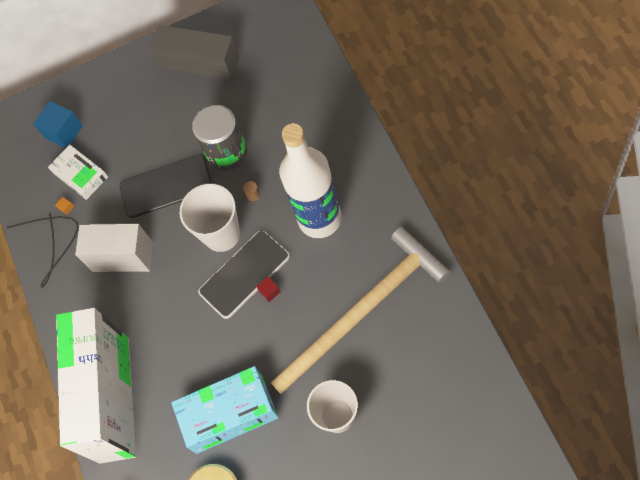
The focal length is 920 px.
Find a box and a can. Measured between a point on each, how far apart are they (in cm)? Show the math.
Box: at (78, 172), depth ~ 164.9 cm
Can: at (220, 137), depth ~ 154.1 cm
Difference in the image plane ~ 27.0 cm
Depth difference = 164.9 - 154.1 = 10.8 cm
Total distance = sqrt(difference in the image plane**2 + depth difference**2) = sqrt(27.0**2 + 10.8**2) = 29.1 cm
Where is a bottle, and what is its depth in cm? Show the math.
Position in the image: (309, 185)
Opposite edges: (285, 188), (329, 173)
Apparent size = sqrt((329 - 285)**2 + (188 - 173)**2) = 46 px
Real size ~ 7.1 cm
Distance = focal length * real size / apparent size = 920 * 7.1 / 46 = 142.0 cm
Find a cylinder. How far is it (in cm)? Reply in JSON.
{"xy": [251, 191], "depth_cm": 158.5}
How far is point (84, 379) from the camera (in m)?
1.35
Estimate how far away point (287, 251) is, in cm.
156.0
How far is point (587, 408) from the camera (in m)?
2.07
